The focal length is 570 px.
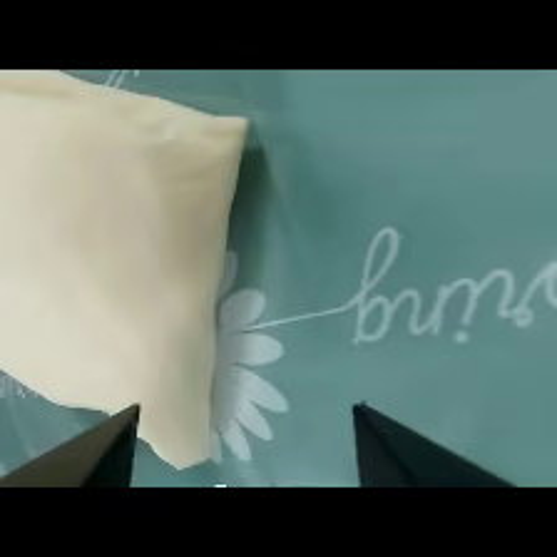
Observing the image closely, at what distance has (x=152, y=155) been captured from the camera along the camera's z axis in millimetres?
226

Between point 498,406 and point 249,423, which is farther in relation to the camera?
point 249,423

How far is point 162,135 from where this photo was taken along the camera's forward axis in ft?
0.738

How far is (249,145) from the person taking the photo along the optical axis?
0.219 metres

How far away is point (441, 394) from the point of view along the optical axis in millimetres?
200

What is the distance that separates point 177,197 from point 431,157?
9.7cm

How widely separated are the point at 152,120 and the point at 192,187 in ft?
0.108

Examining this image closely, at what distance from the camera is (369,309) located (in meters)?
0.209

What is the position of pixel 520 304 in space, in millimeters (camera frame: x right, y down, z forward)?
(86, -1, 175)

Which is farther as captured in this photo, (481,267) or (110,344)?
(110,344)

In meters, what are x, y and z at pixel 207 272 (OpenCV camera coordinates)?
(-0.014, -0.016, 0.239)

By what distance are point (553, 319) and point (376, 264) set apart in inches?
2.27

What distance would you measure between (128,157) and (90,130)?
0.083 ft

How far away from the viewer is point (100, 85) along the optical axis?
0.842ft

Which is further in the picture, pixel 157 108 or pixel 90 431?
pixel 157 108

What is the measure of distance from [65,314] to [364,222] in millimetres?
158

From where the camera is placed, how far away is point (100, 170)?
0.246 meters

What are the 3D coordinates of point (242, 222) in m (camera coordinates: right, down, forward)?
(0.000, -0.035, 0.232)

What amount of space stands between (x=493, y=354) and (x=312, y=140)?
9.6 cm

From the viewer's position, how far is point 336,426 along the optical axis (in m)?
0.233

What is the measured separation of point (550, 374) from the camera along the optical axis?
0.176m
